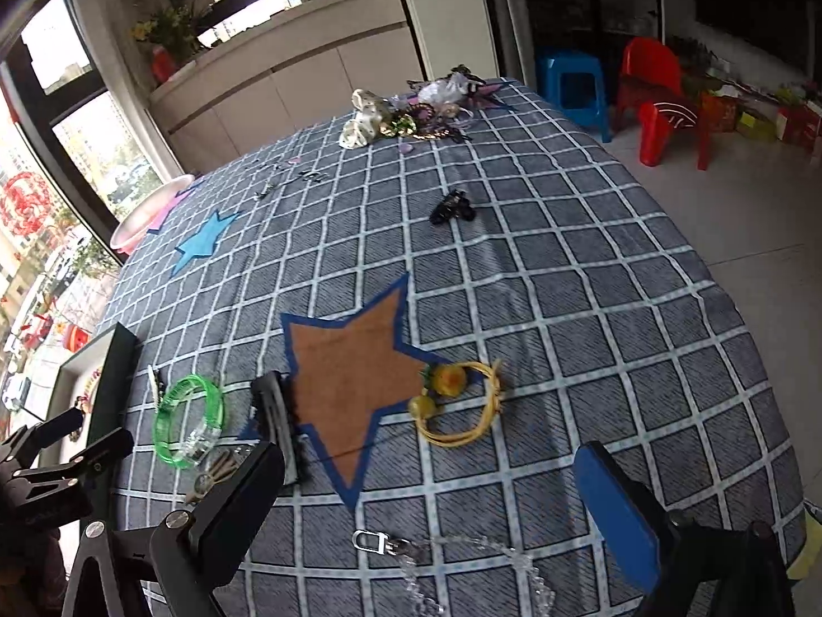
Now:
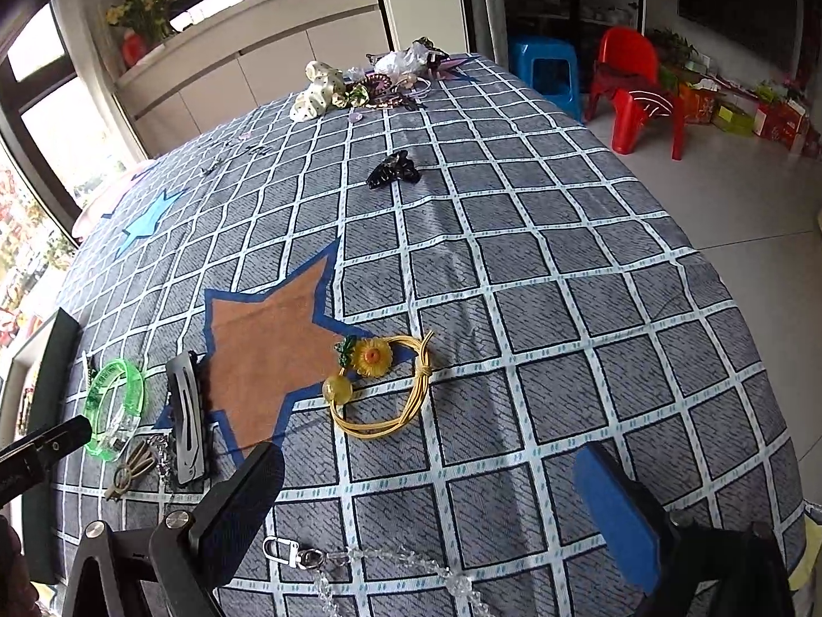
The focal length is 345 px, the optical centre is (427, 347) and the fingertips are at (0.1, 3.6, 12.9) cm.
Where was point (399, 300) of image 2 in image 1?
[468, 331]
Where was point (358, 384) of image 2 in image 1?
[439, 402]
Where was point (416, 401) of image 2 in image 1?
[490, 416]
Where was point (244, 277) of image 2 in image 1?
[319, 304]
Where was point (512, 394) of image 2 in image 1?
[563, 410]
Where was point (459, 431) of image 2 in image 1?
[522, 440]
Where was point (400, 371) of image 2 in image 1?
[473, 391]
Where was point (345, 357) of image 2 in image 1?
[428, 380]
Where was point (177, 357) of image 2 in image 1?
[261, 376]
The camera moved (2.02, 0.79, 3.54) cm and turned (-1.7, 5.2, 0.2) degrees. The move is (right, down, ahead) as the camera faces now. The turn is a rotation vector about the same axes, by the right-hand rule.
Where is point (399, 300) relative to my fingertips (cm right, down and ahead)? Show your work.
Same point in image 1: (468, 331)
Lens distortion: small
Corrected for the turn = (468, 331) rotated by (1.7, -5.2, -0.2) degrees = (436, 321)
Parallax in x = 436 - 399 = 37 px
Pixels from centre = 436 - 427 = 9 px
Depth = (focal length · move right - pixels from centre · move ahead) / parallax = (345 · 2.02 - 9 · 3.54) / 37 = (696.9 - 31.86) / 37 = 665.04 / 37 = 18.0 cm
Right of the camera = (x - centre x) · depth / focal length = (399 - 427) · 18.0 / 345 = -1.5 cm
Down from the camera = (y - centre y) · depth / focal length = (300 - 347) · 18.0 / 345 = -2.5 cm
From the fingertips = (right, down, depth) - fingertips = (-1.5, -2.5, 18.0) - (0.1, 3.6, 12.9) = (-1.6, -6.1, 5.1) cm
If I closed now, would that point be between the fingertips? no
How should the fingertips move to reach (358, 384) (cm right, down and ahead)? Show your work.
Same point in image 1: (439, 402)
Lens distortion: small
Corrected for the turn = (439, 402) rotated by (1.7, -5.2, -0.2) degrees = (408, 392)
Parallax in x = 408 - 358 = 50 px
Pixels from centre = 408 - 427 = -19 px
Depth = (focal length · move right - pixels from centre · move ahead) / parallax = (345 · 2.02 - (-19) · 3.54) / 50 = (696.9 - (-67.26)) / 50 = 764.16 / 50 = 15.3 cm
Right of the camera = (x - centre x) · depth / focal length = (358 - 427) · 15.3 / 345 = -3.1 cm
Down from the camera = (y - centre y) · depth / focal length = (384 - 347) · 15.3 / 345 = 1.6 cm
From the fingertips = (right, down, depth) - fingertips = (-3.1, 1.6, 15.3) - (0.1, 3.6, 12.9) = (-3.2, -2.0, 2.4) cm
If I closed now, would that point be between the fingertips? no
